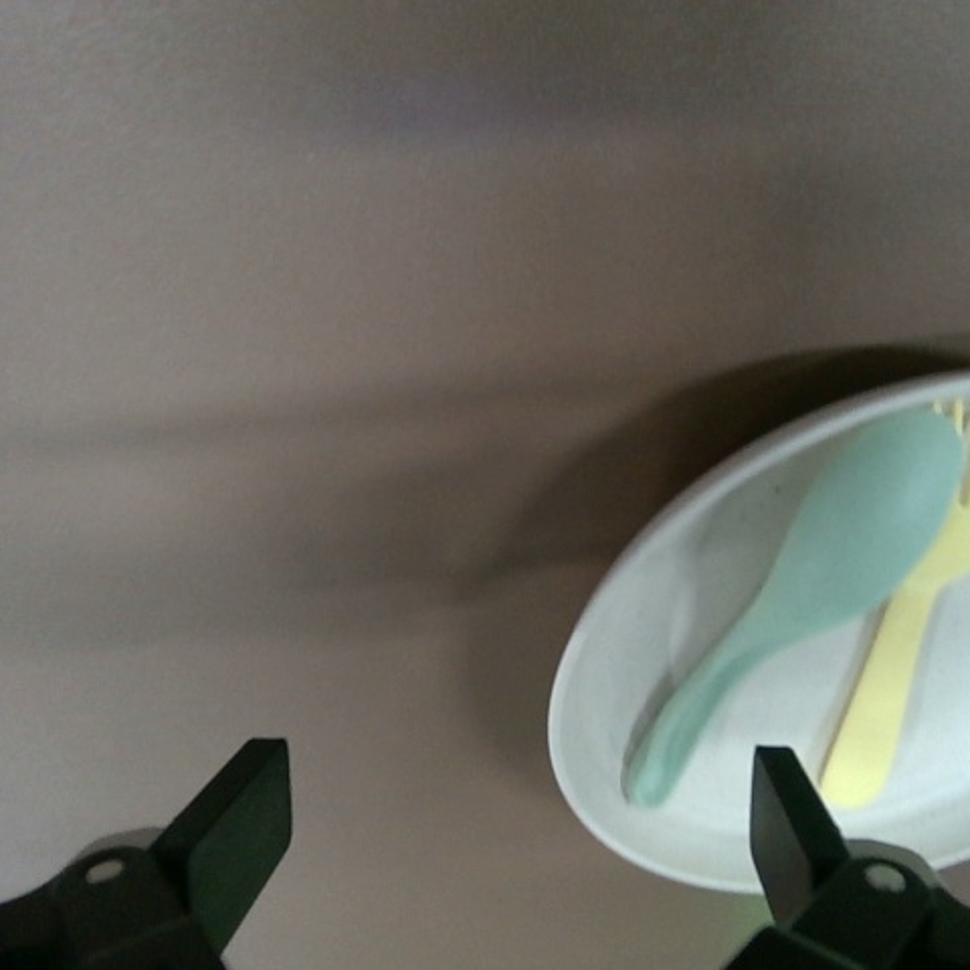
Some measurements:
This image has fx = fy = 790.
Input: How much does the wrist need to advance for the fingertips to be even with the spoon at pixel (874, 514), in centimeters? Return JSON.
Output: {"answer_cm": 2.5}
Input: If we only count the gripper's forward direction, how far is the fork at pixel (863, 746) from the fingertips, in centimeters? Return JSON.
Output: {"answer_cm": 9.3}
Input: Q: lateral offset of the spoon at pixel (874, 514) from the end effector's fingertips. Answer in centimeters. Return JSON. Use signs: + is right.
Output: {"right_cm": 8.1}
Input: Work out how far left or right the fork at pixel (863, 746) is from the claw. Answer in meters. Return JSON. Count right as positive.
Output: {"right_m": 0.107}
